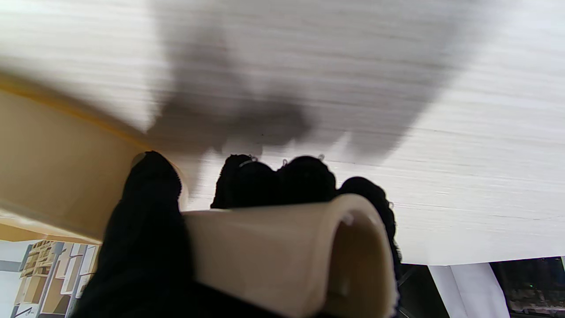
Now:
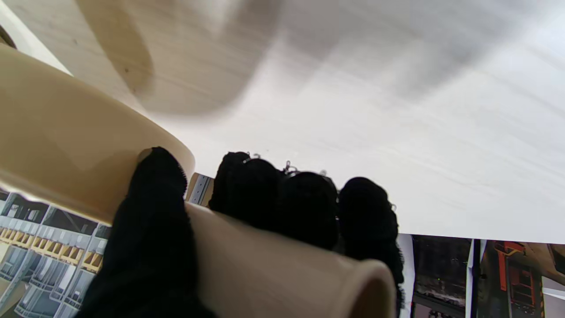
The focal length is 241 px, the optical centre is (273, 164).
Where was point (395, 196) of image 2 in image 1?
[461, 248]
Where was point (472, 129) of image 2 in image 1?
[540, 194]
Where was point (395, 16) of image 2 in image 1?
[432, 138]
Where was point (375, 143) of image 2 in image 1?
[429, 215]
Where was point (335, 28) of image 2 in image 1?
[369, 153]
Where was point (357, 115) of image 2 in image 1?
[404, 200]
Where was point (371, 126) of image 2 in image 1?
[421, 205]
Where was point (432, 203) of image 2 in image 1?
[509, 248]
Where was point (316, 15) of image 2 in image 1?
[349, 149]
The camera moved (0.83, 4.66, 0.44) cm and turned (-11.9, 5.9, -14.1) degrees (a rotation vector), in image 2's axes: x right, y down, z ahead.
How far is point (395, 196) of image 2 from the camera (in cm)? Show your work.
In image 1: (461, 248)
Lens distortion: small
With the camera's turn undone = (461, 248) rotated by (11.9, -5.9, 14.1) degrees = (398, 226)
Parallax in y = 226 - 196 = 30 px
Pixels from centre = 226 - 164 = 62 px
Depth = (focal length × move down - pixels from centre × move ahead) / parallax = (241 × 4.66 - 62 × 0.44) / 30 = (1123.06 - 27.28) / 30 = 1095.78 / 30 = 36.5 cm
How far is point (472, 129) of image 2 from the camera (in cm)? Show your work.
In image 1: (540, 194)
Lens distortion: too large to triangulate
Depth by eye ≈ 15.8 cm
